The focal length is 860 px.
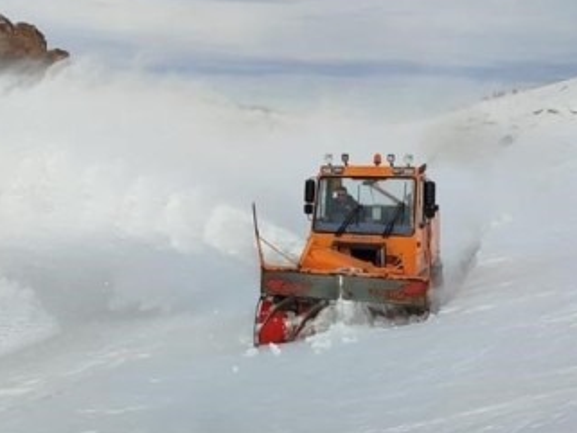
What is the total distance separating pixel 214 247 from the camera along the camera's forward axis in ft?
67.7

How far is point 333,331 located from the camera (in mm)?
12688

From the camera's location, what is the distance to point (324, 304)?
13.1m

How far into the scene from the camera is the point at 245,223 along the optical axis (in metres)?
21.4

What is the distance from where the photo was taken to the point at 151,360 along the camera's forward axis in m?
12.2

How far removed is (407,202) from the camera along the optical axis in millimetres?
13969

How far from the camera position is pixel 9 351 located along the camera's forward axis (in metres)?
13.5

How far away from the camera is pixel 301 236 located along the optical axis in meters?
20.8
